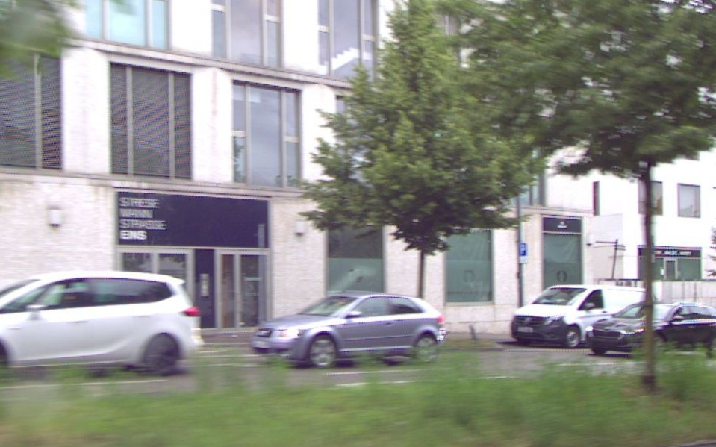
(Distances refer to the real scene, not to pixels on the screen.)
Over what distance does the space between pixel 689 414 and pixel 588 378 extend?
1.07m

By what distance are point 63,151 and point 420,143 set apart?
10258mm

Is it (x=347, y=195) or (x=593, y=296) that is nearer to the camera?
(x=347, y=195)

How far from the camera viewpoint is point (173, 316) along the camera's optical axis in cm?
1174

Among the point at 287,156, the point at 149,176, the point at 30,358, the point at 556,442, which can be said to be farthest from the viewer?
the point at 287,156

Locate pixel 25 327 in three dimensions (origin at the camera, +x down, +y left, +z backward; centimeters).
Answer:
(146, 490, -1021)

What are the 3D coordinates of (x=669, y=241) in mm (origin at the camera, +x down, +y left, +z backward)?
(1203, -18505, -47650)

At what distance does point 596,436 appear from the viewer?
23.8ft

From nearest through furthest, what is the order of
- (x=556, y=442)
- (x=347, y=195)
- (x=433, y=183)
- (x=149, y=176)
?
1. (x=556, y=442)
2. (x=433, y=183)
3. (x=347, y=195)
4. (x=149, y=176)

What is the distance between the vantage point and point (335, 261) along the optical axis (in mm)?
43826

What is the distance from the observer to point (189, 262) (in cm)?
2284

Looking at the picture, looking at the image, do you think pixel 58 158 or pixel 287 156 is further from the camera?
pixel 287 156

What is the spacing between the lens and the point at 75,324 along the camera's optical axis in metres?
10.7

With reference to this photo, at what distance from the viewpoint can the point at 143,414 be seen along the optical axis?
5856 millimetres

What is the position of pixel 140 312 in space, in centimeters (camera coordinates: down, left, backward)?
(135, 347, -1135)

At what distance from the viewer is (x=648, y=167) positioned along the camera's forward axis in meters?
10.4

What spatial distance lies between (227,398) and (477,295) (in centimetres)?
2439

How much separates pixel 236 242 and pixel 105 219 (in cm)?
450

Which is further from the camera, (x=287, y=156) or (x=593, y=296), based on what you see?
(x=287, y=156)

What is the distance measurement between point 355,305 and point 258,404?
7740 mm

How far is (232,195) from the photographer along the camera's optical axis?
78.8 ft

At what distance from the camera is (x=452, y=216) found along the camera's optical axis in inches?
774

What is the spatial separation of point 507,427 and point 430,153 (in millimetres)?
12781
